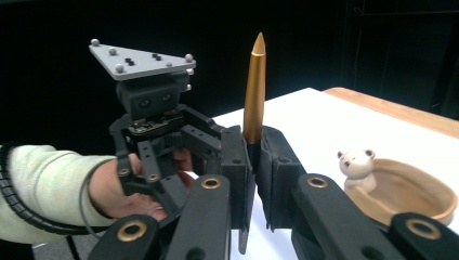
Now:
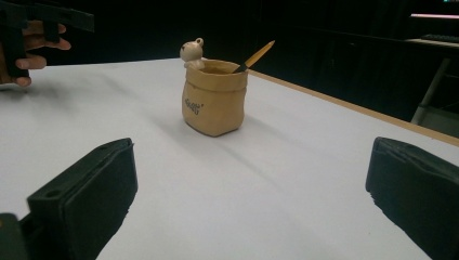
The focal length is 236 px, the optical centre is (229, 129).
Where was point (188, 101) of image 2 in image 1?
hidden
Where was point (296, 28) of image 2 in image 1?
[419, 16]
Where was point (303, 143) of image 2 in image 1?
out of view
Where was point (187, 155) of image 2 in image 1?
out of view
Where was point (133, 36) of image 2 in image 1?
[228, 63]
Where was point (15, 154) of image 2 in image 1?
out of view
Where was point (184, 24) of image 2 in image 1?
[276, 38]
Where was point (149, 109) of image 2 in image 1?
hidden
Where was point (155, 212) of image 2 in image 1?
out of view
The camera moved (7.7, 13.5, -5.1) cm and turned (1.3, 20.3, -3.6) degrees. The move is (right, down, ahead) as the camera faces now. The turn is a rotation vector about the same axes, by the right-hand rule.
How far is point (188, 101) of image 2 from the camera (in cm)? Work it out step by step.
In image 1: hidden, so can't triangulate
Depth ≈ 29.0 cm
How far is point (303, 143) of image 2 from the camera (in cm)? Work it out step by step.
In image 1: out of view, so can't triangulate
Depth ≈ 29.7 cm
